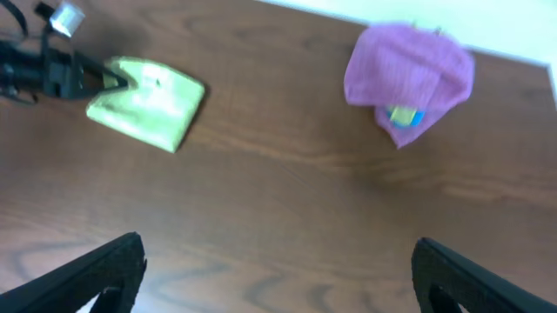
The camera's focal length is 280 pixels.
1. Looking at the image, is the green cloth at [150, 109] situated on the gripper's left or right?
Left.
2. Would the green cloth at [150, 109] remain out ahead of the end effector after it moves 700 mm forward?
No.
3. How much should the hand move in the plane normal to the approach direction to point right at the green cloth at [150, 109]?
209 mm to the left / 53 mm down.
